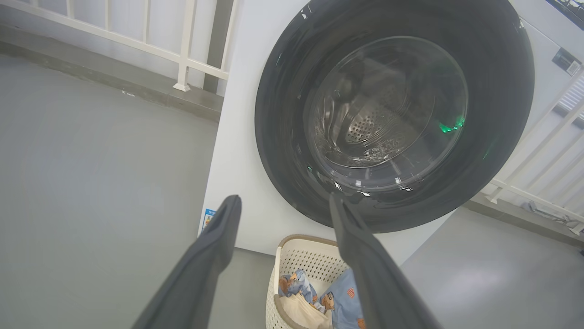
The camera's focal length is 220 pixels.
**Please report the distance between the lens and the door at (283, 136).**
Roughly 42.2 centimeters.

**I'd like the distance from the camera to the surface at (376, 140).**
About 50.9 centimeters.

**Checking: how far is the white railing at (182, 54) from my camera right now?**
Around 117.6 centimeters.

